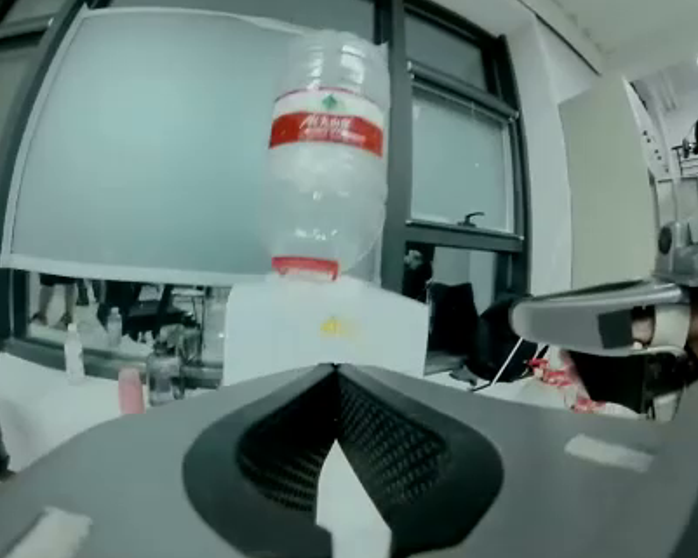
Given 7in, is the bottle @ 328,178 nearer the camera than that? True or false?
false
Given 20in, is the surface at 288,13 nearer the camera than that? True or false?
false
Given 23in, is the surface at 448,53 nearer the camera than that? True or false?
false
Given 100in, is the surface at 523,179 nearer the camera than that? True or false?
true
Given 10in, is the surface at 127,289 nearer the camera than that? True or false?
false
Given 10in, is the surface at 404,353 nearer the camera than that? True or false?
false
